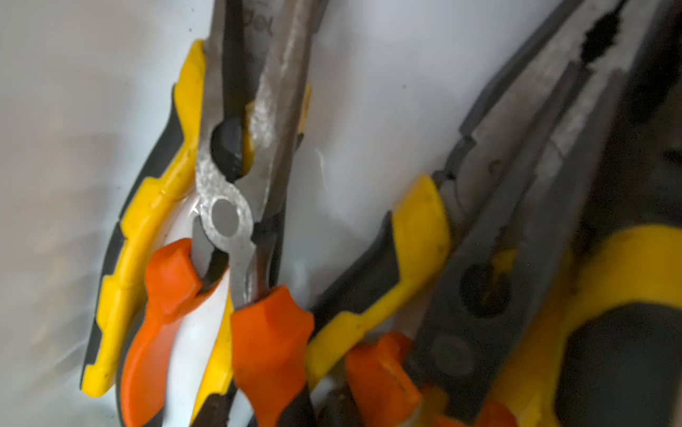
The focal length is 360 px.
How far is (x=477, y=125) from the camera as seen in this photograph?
3.19 inches

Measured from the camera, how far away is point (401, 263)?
3.31 inches

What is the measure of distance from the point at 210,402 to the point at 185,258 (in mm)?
34

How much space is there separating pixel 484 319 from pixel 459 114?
0.046 metres

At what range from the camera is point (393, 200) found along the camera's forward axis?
0.101m

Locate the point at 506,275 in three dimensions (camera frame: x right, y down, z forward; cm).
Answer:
(3.1, 1.1, 7.6)

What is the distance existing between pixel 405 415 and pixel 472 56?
0.079m

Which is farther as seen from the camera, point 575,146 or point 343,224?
point 343,224

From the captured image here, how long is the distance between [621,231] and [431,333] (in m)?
0.037

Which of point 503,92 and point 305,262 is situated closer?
point 503,92

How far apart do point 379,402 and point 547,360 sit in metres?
0.035

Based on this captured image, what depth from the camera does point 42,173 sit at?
0.250 feet

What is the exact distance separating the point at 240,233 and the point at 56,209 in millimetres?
53

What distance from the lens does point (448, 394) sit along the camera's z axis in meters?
0.080

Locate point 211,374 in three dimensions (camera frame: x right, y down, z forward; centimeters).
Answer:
(-3.9, 4.5, 10.1)

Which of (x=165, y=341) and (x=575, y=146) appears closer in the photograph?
(x=575, y=146)

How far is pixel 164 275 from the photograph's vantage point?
91mm

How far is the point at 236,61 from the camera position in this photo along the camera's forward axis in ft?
0.251

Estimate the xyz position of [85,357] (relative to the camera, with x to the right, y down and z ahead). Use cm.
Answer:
(-8.8, 4.6, 10.9)

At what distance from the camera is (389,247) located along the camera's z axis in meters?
0.086

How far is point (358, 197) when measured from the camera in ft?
0.335
